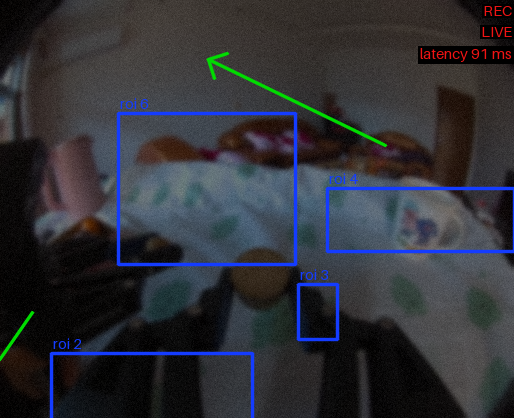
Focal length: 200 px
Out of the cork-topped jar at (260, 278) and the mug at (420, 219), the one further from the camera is the mug.
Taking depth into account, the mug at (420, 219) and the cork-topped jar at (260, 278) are 22 cm apart.
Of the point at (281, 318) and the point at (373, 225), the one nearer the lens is the point at (281, 318).
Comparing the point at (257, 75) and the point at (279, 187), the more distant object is the point at (257, 75).
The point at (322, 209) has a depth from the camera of 33 cm.
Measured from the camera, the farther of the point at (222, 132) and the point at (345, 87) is the point at (345, 87).
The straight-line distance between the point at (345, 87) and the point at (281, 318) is 479 cm.
